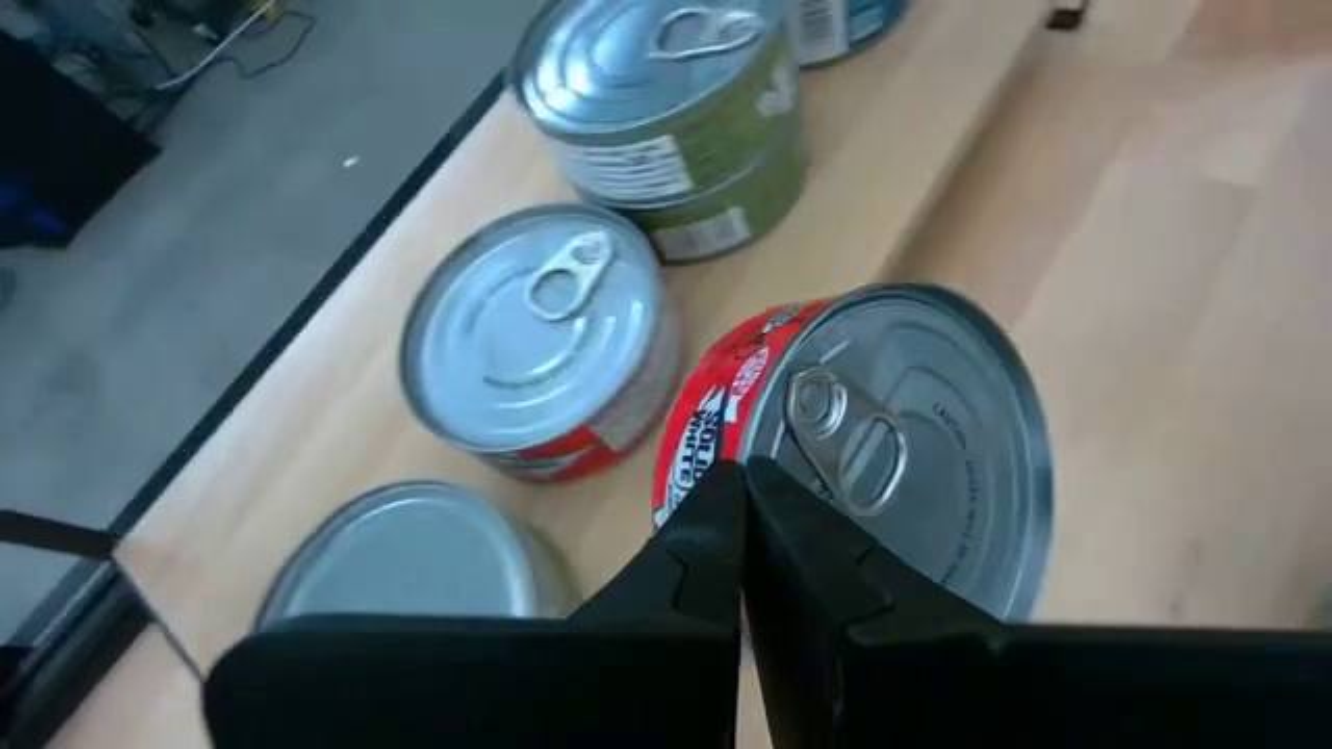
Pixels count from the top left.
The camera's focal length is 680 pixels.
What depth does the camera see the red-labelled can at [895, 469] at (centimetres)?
13 centimetres.
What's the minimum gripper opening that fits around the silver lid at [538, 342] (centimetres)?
8 centimetres.
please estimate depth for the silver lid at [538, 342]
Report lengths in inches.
8 inches.
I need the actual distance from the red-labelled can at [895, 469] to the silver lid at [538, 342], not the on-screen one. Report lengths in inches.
4 inches.
